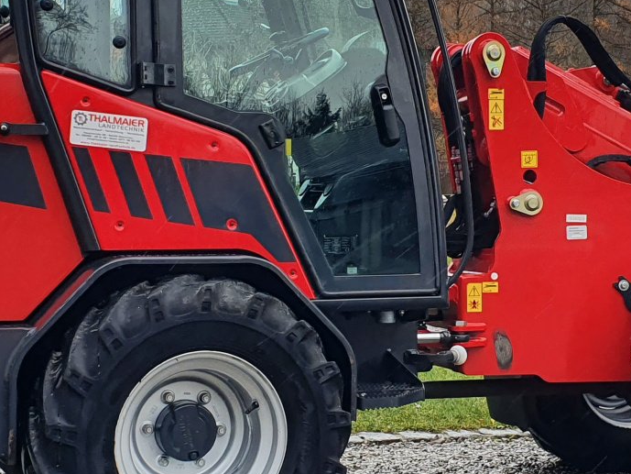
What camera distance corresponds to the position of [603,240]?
17.7ft

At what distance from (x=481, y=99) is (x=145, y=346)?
67.4 inches

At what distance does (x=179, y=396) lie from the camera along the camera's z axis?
455cm

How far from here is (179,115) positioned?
4488 mm

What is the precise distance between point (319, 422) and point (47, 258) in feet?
3.33

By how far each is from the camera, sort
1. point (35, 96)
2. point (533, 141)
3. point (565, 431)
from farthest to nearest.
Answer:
point (565, 431) > point (533, 141) > point (35, 96)

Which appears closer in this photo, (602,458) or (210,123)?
(210,123)

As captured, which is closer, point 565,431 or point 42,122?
point 42,122

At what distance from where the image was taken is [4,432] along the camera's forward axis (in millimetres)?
4297

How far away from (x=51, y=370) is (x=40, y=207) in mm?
506

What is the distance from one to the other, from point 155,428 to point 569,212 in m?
1.85

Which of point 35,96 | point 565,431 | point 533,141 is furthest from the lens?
point 565,431

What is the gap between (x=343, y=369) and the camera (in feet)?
15.6

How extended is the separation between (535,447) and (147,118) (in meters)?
3.43

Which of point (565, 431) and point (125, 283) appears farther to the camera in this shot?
point (565, 431)

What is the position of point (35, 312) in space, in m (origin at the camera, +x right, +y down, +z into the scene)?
(-0.88, 0.23, 4.39)

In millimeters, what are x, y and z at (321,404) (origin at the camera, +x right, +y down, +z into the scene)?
(21, 542, 4515)

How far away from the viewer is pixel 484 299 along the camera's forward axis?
5206 millimetres

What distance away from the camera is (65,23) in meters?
4.39

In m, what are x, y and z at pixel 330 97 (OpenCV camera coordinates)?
(0.05, -0.48, 4.76)

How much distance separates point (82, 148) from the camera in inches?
171

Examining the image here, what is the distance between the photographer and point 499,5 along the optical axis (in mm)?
37340

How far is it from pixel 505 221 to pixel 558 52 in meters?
22.3
